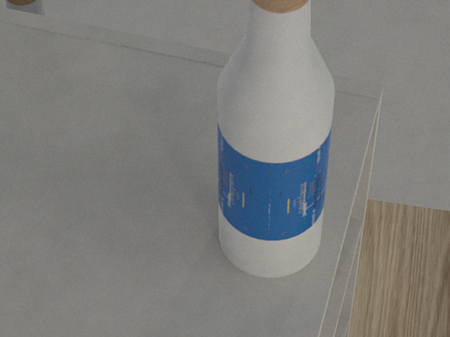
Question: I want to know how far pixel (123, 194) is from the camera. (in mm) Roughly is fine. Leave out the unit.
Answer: 873

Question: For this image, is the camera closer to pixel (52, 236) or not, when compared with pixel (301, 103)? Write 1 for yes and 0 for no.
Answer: 0

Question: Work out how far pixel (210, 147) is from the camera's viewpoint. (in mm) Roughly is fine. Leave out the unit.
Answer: 892

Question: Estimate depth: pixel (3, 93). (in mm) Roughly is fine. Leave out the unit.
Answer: 917

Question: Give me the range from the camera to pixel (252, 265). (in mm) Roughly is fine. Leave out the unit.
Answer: 832

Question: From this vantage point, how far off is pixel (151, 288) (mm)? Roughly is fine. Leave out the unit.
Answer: 835

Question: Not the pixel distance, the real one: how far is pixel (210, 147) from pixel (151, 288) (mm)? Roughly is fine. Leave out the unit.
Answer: 105

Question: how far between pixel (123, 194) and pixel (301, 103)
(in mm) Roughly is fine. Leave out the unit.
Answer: 189

